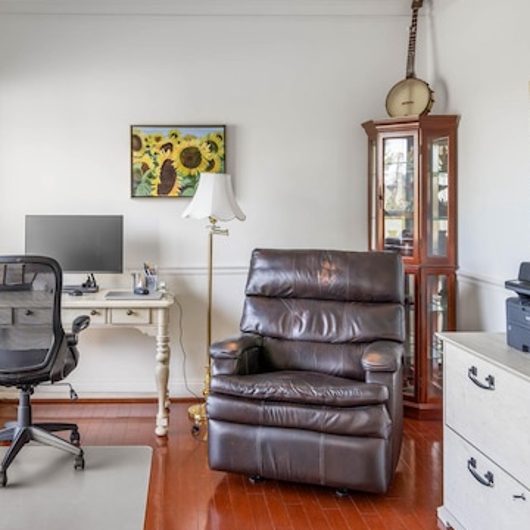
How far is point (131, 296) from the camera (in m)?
3.55
